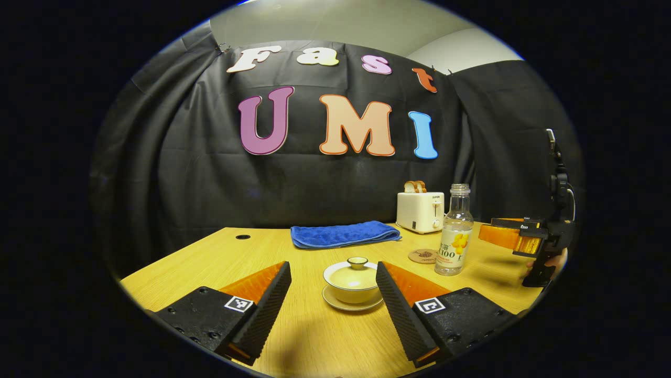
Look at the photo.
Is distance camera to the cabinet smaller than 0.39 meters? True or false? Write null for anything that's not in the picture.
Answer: null
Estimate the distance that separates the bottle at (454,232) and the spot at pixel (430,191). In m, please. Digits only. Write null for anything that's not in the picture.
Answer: 0.552
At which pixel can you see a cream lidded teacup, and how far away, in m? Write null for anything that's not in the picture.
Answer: (352,282), 0.166 meters
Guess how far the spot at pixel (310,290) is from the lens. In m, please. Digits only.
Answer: 0.225
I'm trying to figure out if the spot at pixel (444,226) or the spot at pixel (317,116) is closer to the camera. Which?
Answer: spot at pixel (444,226)
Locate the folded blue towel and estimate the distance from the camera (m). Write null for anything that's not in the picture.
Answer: (344,234), 0.479 meters
